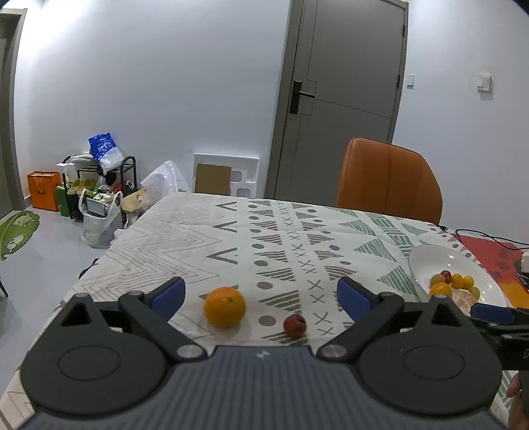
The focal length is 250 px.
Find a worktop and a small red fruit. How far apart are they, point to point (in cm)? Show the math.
Worktop: pixel (231, 238), depth ≈ 37.8 cm
Small red fruit: pixel (295, 325), depth ≈ 22.3 cm
Difference in the image plane ≈ 10.8 cm
Depth difference = 37.8 - 22.3 = 15.5 cm
Total distance = √(difference in the image plane² + depth difference²) = √(10.8² + 15.5²) = 18.9 cm
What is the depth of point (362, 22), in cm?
121.5
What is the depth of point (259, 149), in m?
1.648
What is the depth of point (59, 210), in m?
1.654
